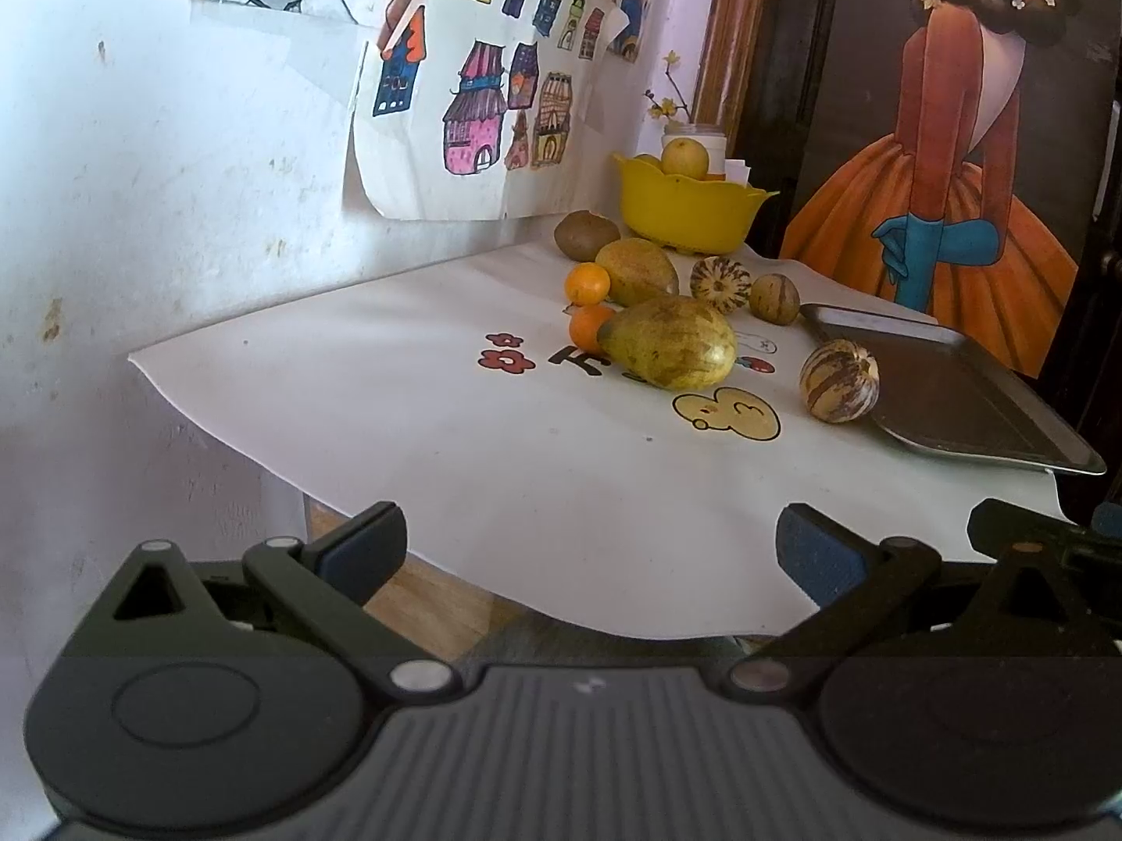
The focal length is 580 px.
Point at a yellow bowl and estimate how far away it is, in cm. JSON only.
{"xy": [683, 209], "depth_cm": 66.5}
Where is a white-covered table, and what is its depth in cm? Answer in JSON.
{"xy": [446, 450], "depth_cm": 22.8}
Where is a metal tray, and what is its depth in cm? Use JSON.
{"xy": [954, 400], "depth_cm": 40.3}
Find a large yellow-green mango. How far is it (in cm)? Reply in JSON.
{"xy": [668, 353], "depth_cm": 30.2}
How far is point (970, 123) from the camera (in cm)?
81.5
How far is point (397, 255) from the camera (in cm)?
41.7
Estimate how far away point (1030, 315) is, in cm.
88.0
